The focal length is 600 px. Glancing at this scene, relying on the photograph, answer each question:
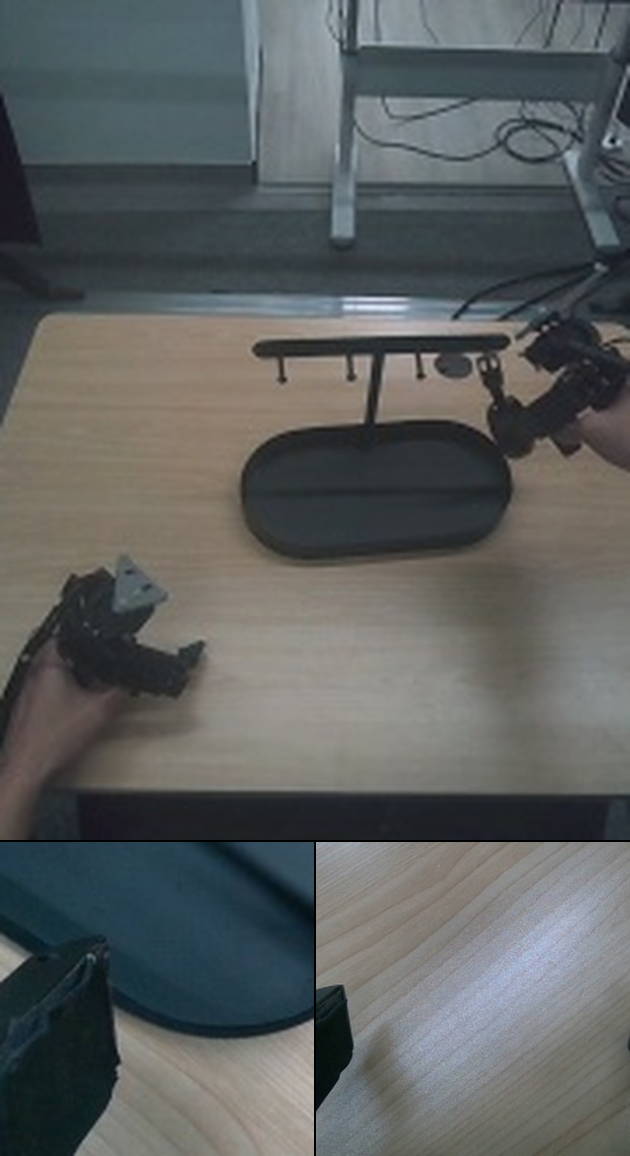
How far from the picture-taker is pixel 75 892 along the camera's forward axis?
0.260 meters

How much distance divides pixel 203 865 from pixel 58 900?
0.204 ft

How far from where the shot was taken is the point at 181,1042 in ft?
0.826

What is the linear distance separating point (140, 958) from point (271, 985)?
2.20 inches

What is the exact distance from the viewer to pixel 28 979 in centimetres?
8.7

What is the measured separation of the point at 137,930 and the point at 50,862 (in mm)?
47

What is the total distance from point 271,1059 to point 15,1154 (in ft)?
0.595

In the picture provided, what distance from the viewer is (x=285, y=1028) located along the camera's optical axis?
24.1 cm

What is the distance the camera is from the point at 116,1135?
25.8 centimetres

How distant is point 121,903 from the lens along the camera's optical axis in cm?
25.6

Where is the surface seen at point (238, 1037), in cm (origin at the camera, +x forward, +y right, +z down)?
(24.4, 3.4, 1.6)

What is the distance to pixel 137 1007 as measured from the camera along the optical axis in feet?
0.828

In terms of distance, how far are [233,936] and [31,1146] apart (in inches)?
7.11

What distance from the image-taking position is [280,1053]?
244 millimetres

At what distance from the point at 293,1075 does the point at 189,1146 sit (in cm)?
5.1

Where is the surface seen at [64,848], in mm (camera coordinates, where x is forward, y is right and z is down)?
(260, -38, -64)

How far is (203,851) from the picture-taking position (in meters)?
0.248

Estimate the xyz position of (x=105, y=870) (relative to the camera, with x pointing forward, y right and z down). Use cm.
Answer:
(25.7, -2.1, -5.4)
